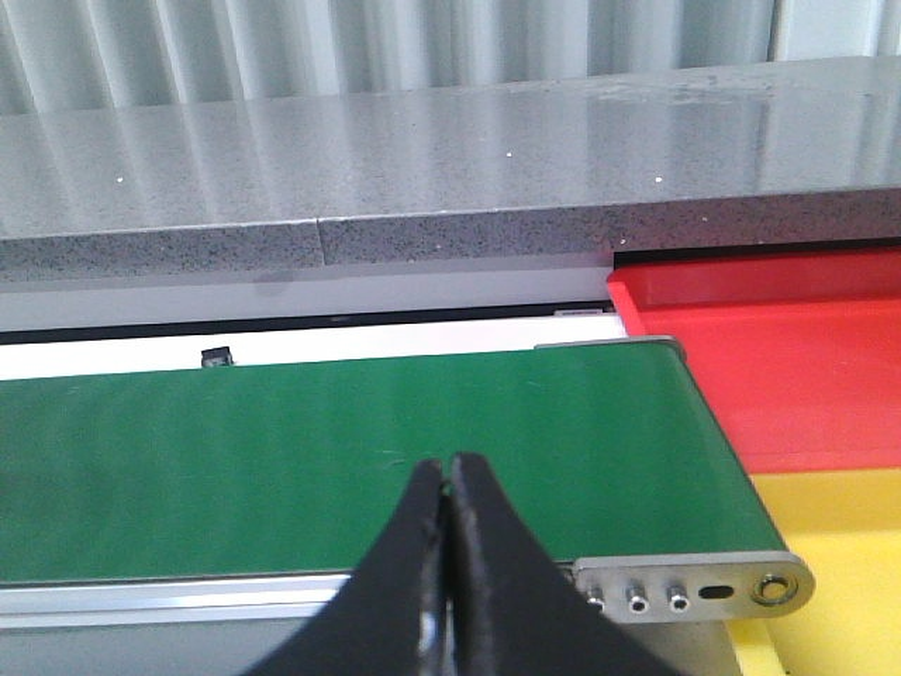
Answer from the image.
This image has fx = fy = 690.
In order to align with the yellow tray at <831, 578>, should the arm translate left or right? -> right
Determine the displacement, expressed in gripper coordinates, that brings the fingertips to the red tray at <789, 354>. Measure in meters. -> right: 0.228 m, down: 0.117 m and forward: 0.341 m
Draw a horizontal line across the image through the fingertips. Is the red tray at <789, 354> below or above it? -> above
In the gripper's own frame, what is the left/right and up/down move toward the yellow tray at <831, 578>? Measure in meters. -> right: 0.166 m and down: 0.144 m
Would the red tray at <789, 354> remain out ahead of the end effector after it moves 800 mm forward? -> no
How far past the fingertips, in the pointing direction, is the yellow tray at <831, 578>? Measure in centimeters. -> 15.3 cm
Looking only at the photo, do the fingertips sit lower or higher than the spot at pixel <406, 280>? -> lower
